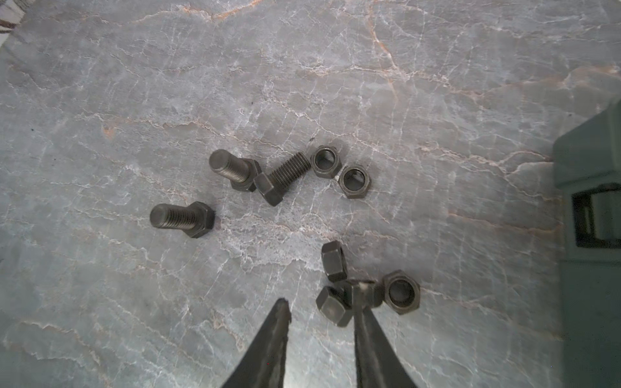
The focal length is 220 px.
Could you work out how far sideways the hand needs to shift to line up with the black nut seen at x=326, y=163 in cm? right: 0.8 centimeters
What's the spacing between the jaw tips and the hex nut seen at x=333, y=306 in cm? ~3.9 centimeters
